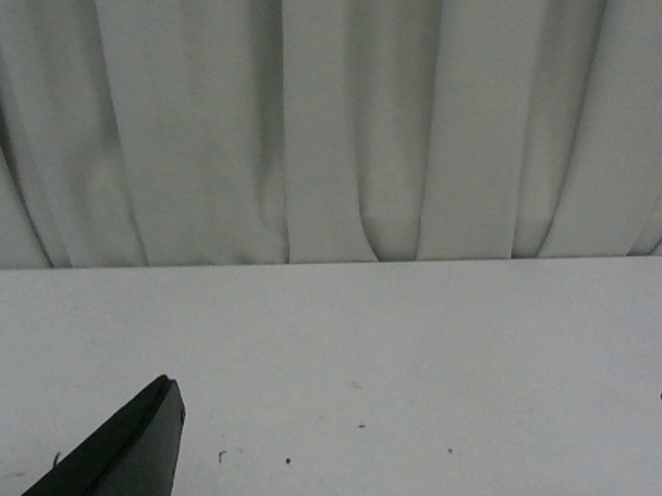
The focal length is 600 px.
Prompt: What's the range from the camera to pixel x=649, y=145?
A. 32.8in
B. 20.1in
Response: B

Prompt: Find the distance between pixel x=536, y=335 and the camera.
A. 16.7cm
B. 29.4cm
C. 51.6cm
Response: C

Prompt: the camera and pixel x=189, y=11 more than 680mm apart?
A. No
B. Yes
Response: A

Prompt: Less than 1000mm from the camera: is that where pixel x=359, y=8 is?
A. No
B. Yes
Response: B

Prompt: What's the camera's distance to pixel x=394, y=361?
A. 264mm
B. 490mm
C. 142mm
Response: B

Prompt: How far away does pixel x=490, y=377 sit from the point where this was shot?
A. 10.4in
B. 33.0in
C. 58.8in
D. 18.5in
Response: D

